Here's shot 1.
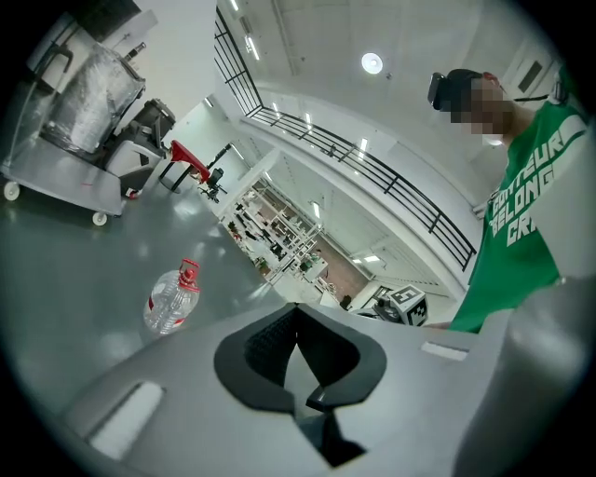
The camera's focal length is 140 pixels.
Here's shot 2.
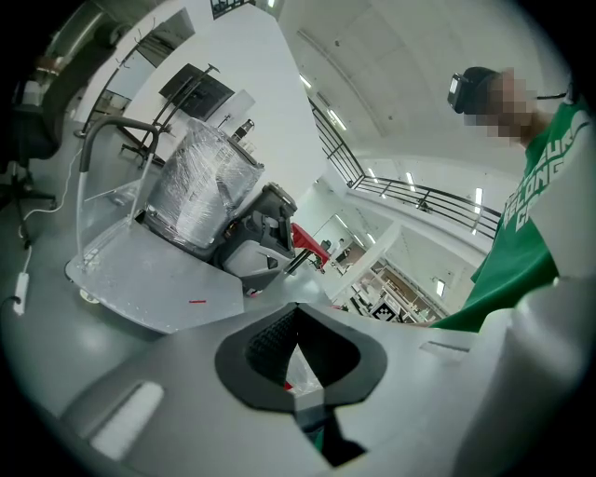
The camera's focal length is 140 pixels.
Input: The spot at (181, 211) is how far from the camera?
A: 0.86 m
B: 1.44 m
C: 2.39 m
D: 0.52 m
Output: A
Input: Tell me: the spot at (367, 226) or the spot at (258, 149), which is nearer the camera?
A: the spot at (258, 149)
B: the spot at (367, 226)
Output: A
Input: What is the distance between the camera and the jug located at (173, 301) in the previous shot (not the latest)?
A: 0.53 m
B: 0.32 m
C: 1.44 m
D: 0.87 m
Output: A
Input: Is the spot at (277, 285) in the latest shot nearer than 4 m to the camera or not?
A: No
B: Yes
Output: B
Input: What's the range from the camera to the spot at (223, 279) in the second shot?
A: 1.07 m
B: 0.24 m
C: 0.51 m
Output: A
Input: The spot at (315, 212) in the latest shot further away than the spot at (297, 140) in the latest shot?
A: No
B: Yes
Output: B
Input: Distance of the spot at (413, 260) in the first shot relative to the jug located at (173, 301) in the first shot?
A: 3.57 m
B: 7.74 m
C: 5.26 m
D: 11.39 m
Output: A
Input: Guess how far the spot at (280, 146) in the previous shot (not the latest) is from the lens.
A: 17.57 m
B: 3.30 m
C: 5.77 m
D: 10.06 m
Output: B
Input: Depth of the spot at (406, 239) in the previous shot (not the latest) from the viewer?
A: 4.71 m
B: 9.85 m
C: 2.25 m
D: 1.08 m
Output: C
